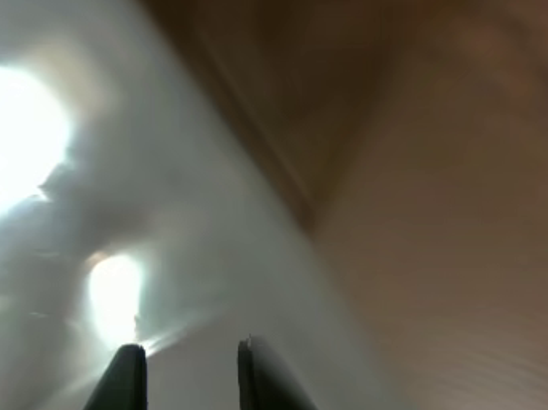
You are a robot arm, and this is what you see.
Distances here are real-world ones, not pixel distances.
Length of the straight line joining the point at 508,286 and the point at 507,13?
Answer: 9.5 centimeters
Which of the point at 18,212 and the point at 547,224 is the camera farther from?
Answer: The point at 547,224
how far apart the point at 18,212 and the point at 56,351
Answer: 5.1 centimeters
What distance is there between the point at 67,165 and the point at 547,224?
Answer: 14.7 centimeters
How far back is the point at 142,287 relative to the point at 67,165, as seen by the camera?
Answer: 2.6 centimeters
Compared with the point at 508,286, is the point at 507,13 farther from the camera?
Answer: No
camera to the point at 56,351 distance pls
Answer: 15.6 centimeters
